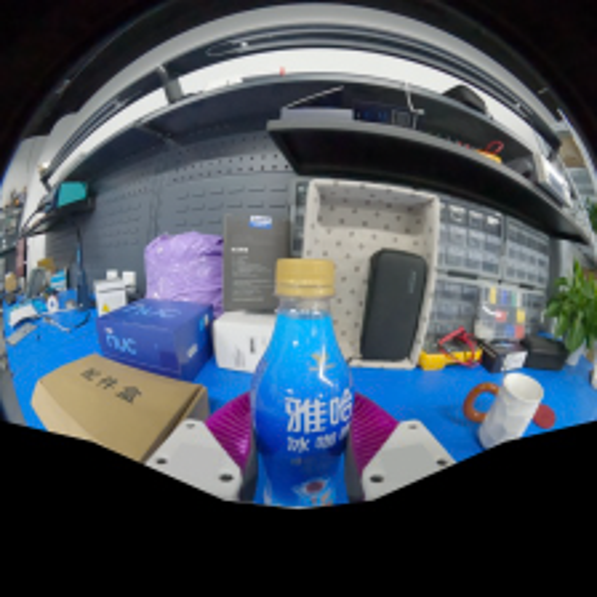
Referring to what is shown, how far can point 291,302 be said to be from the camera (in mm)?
104

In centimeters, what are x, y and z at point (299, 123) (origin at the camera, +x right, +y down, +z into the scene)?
(0.0, -30.0, 32.0)

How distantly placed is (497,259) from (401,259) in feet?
1.104

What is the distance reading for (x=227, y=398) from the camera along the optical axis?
328mm

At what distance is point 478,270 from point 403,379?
1.119ft

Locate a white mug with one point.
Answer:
(515, 409)

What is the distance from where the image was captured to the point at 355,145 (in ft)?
1.253

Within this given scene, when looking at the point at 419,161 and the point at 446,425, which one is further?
the point at 419,161

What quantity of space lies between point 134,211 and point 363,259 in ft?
2.942

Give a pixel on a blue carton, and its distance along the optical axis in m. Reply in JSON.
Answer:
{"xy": [155, 334], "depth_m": 0.301}

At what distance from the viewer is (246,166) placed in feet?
2.084

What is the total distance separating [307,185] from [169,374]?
46.3 cm

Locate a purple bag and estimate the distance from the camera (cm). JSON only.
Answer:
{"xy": [185, 267], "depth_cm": 46.4}

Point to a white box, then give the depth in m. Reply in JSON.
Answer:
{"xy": [243, 337], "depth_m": 0.397}

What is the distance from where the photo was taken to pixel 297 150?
452mm

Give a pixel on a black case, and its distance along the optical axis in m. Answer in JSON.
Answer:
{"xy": [393, 302], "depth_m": 0.408}

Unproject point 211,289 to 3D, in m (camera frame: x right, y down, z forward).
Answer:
(-0.191, -0.017, 0.481)

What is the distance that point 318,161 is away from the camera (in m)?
0.530

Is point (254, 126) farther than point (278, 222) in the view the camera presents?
Yes

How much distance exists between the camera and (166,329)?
302 millimetres

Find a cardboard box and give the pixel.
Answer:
(113, 406)

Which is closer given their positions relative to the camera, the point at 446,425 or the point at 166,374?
the point at 446,425

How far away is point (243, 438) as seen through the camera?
3.45 inches
